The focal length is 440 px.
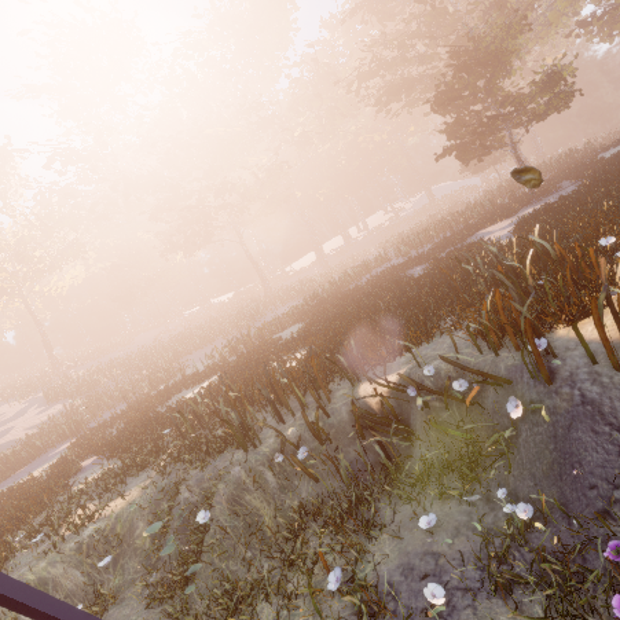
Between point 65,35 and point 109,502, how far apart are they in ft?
204

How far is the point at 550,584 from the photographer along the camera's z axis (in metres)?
4.21

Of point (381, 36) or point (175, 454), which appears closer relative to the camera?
point (175, 454)

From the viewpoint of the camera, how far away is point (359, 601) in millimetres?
5398

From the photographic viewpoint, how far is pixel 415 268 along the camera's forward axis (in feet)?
71.0

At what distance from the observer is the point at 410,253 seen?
1185 inches

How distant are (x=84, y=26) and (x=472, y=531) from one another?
62.7m

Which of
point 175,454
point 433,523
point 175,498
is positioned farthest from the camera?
point 175,454

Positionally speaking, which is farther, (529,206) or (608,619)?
(529,206)

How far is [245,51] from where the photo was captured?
163 feet

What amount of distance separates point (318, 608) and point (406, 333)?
5743 millimetres

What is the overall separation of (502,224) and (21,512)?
2146 centimetres

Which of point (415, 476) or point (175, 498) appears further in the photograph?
point (175, 498)

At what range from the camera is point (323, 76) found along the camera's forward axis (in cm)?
4667

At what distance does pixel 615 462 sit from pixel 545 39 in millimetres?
42234

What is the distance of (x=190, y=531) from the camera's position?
306 inches

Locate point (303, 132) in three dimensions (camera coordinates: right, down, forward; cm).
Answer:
(-77, -1985, 4766)

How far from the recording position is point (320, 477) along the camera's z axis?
8.24 m

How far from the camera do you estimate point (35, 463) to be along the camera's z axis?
25165 mm

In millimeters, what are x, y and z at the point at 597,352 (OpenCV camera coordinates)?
(3732, 533, 5750)

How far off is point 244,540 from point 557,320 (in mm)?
6111

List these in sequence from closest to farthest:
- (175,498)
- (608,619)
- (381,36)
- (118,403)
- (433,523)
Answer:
(608,619)
(433,523)
(175,498)
(118,403)
(381,36)

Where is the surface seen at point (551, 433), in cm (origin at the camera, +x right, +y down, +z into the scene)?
(285, 144, 529)
